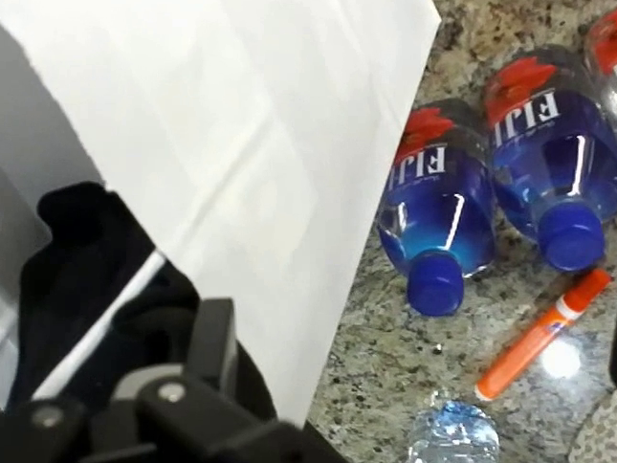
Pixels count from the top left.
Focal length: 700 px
<question>Of the two, the bag located at 236,102 and the orange marker located at 544,332, which is closest to the camera?</question>
<answer>the bag</answer>
<question>Of the two, pixel 542,342 and pixel 299,387, which is closest to the camera?</question>
<answer>pixel 299,387</answer>
<question>Of the two, pixel 283,266 and pixel 137,132, which is closest to the camera?</question>
<answer>pixel 137,132</answer>
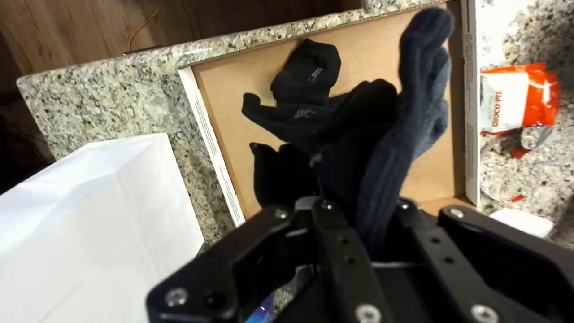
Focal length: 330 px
<question>Of the two, the red-and-white snack packet located at 502,101 and pixel 221,266, which is closest to the camera?</question>
<answer>pixel 221,266</answer>
<question>Of the two, pixel 8,219 and pixel 543,136, which is closest to the camera?</question>
<answer>pixel 8,219</answer>
<question>Of the two, pixel 10,24 and pixel 72,232, which is closest to the camera?</question>
<answer>pixel 72,232</answer>
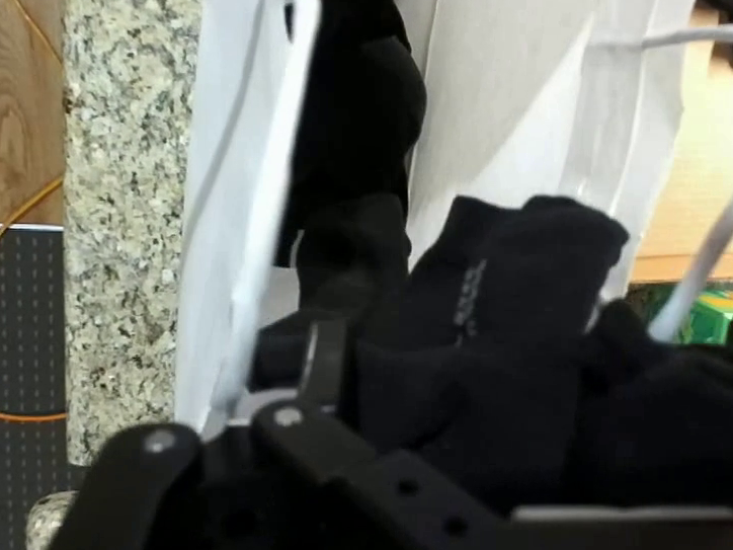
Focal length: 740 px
<question>Of the two, pixel 375,64 and pixel 596,542, which is closest to the camera?</question>
<answer>pixel 596,542</answer>
<question>Of the two, pixel 298,475 and pixel 119,22, which is closest to the camera?</question>
<answer>pixel 298,475</answer>
<question>Of the two, pixel 727,424 and pixel 137,459, which is closest to the camera?</question>
<answer>pixel 137,459</answer>
